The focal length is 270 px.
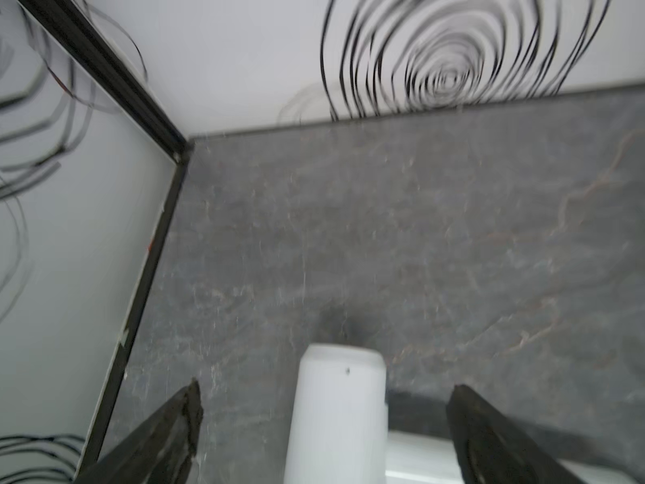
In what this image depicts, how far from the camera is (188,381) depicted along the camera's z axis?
0.285 metres

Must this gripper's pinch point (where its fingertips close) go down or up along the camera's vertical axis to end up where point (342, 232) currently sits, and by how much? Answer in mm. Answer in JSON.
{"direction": "up", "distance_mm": 62}

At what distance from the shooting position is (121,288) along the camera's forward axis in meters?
0.378

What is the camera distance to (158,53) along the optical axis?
35.7 cm

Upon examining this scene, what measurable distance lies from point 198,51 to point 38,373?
39.4 centimetres

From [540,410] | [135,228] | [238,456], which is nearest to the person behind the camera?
[540,410]

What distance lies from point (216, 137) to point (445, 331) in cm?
40.8

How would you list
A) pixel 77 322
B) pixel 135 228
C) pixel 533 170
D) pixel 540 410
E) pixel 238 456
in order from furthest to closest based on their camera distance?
pixel 135 228
pixel 77 322
pixel 533 170
pixel 238 456
pixel 540 410

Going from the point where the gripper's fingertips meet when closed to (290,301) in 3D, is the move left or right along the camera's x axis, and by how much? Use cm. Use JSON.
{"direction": "left", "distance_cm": 3.6}

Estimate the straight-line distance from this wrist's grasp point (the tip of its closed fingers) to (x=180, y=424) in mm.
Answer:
45

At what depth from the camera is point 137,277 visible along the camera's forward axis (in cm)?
40.2

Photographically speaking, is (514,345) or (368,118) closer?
(514,345)

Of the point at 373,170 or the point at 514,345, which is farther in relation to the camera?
the point at 373,170

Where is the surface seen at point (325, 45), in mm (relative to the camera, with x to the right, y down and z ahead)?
(3, -227, 336)

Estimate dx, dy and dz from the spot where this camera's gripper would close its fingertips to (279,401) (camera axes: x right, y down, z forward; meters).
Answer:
(-0.042, 0.094, 0.166)

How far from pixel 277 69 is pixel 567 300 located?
0.409 meters

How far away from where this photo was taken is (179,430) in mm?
81

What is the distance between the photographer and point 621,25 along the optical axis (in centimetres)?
30.0

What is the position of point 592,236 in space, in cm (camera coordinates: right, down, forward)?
(26.5, -0.6, 26.4)

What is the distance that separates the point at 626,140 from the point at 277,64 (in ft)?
1.357

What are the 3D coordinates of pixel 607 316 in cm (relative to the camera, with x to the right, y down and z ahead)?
(25.0, 6.1, 23.6)

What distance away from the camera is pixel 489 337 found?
0.811 feet

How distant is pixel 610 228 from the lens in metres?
0.263

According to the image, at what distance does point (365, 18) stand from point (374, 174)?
163 millimetres

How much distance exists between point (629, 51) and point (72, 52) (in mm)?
661

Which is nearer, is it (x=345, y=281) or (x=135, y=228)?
(x=345, y=281)

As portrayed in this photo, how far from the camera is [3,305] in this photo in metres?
0.264
